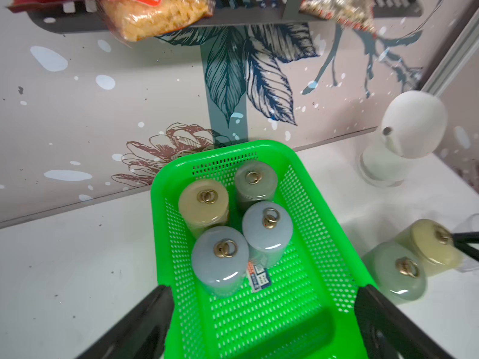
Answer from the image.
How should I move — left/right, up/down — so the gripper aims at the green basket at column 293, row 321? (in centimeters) 4.6 centimeters right, then 24.8 centimeters down.
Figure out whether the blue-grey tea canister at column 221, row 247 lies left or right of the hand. Left.
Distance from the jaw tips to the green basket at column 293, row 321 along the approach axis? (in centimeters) 12.8 centimeters.
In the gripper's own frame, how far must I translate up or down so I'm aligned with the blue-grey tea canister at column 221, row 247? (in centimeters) 11.9 centimeters down.
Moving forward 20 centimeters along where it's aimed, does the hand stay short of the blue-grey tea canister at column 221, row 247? No.
